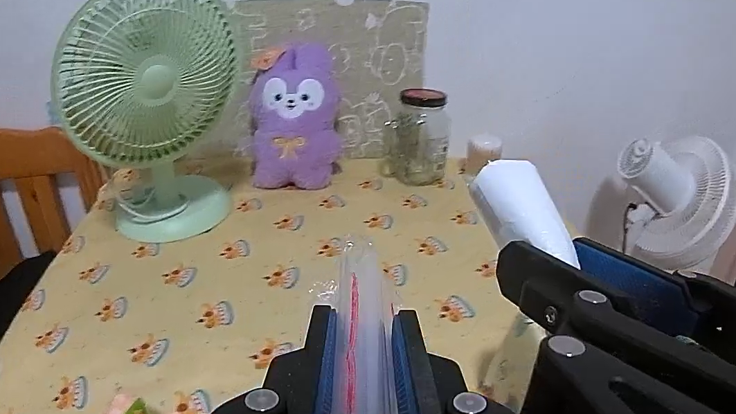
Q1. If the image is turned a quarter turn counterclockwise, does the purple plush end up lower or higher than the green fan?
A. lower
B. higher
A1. B. higher

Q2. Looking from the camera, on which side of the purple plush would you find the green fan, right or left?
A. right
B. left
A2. B. left

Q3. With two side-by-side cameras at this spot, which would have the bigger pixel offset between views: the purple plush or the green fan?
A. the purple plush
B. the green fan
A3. B. the green fan

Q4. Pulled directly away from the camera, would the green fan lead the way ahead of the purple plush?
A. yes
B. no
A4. B. no

